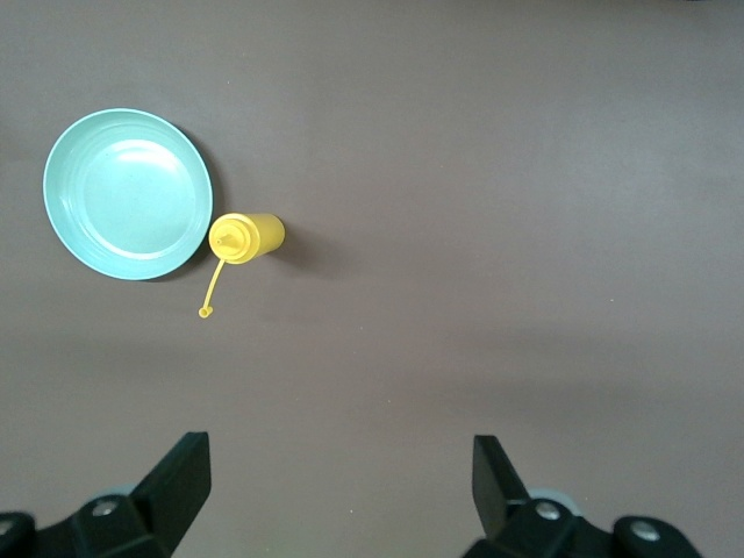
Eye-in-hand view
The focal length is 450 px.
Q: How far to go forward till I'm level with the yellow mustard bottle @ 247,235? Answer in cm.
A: 26.3 cm in the pointing direction.
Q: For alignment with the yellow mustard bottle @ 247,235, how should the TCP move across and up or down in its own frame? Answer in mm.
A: It's 105 mm to the left and 72 mm up in the gripper's frame.
